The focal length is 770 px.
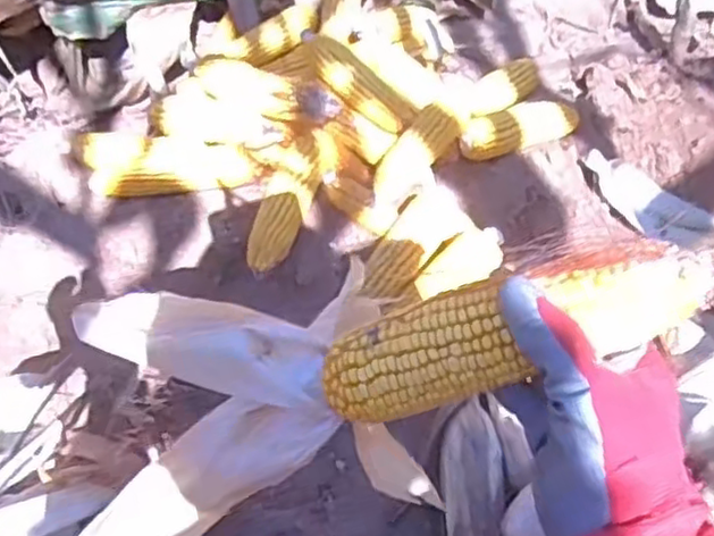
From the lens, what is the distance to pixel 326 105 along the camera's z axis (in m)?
0.906

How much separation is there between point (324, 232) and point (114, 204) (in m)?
0.251

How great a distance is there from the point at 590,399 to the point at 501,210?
0.654 meters

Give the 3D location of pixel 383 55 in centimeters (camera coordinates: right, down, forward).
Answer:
(3.7, -30.3, 108.9)

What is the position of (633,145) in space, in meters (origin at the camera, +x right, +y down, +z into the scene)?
(0.379, -0.167, 1.041)

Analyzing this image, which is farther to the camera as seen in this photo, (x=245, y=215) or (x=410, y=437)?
(x=245, y=215)

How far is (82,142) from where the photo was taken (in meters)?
0.959

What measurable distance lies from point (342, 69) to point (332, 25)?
0.668 feet

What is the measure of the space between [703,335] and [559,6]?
70.8cm

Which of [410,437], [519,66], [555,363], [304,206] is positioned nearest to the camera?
[555,363]

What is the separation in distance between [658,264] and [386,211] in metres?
0.577

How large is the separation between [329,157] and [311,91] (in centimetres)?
9.3

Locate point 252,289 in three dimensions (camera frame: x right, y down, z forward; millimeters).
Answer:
(-118, 24, 868)

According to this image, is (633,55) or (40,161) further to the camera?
(633,55)

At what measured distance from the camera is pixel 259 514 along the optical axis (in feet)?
2.545

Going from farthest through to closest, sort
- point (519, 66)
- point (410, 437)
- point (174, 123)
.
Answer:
point (519, 66) > point (174, 123) > point (410, 437)

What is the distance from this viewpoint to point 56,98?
46.06 inches

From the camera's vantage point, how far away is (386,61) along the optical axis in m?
1.087

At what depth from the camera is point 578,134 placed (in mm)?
1028

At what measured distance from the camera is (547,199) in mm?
933

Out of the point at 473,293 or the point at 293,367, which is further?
the point at 293,367

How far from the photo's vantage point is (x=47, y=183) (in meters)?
0.917

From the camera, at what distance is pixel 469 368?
360 mm
